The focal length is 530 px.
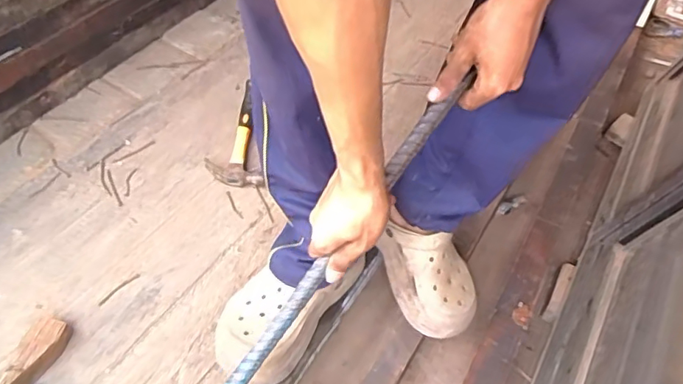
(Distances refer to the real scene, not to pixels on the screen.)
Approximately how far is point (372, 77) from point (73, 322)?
0.659 m

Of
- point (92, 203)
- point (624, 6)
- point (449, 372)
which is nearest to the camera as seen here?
point (624, 6)

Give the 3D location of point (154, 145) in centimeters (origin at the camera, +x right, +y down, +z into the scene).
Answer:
(-39.5, -9.8, 109.9)

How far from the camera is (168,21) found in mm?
1363

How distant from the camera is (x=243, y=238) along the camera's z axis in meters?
0.961

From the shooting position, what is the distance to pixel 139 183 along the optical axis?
3.356 ft

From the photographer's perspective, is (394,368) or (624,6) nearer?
(624,6)

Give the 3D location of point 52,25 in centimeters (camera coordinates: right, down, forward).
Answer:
(-58.0, -33.4, 104.3)

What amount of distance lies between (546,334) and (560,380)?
133 mm

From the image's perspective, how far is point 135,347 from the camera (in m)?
0.796

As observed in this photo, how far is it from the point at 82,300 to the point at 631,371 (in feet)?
2.706

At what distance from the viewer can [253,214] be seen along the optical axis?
998 millimetres

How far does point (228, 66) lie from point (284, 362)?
0.851 m

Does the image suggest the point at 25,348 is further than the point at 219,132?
No

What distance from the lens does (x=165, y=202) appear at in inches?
39.48

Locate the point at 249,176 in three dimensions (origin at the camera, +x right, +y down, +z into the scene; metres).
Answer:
(-0.182, -0.030, 1.038)

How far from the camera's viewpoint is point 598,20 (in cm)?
52.0

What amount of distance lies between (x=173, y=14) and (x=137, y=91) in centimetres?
28.8

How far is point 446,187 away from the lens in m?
0.752

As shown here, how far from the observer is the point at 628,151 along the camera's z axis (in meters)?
1.123

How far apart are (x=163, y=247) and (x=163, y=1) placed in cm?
71.4

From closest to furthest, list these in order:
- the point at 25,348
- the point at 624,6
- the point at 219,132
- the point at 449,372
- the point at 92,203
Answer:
1. the point at 624,6
2. the point at 25,348
3. the point at 449,372
4. the point at 92,203
5. the point at 219,132

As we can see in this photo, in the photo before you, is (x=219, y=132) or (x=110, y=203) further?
(x=219, y=132)
